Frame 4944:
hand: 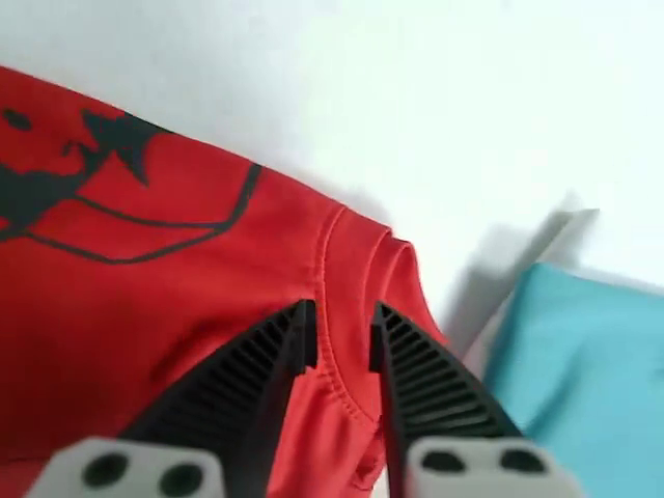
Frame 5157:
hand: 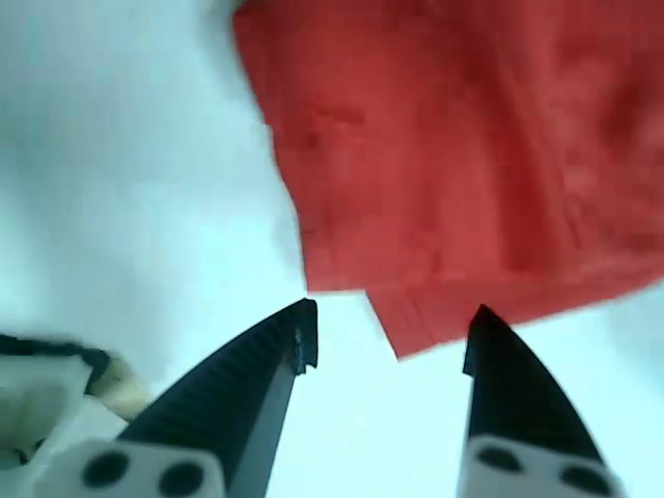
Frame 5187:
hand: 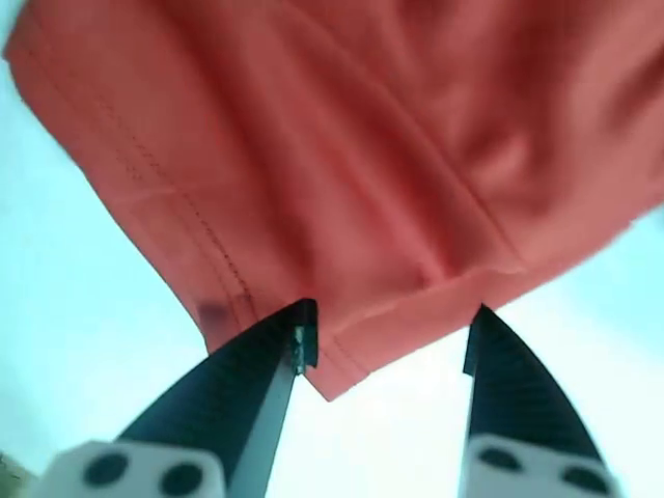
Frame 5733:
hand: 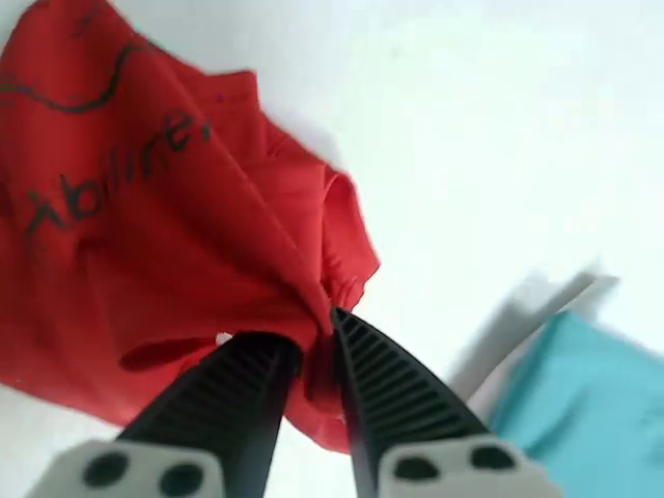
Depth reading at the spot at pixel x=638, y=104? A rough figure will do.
10 inches
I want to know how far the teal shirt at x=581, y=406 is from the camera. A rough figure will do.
9 inches
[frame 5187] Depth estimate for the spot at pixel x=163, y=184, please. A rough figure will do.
5 inches
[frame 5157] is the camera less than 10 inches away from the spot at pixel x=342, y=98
yes
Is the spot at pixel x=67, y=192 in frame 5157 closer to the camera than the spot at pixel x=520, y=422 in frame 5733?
yes
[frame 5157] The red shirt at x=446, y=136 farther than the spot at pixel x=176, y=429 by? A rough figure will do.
3 inches
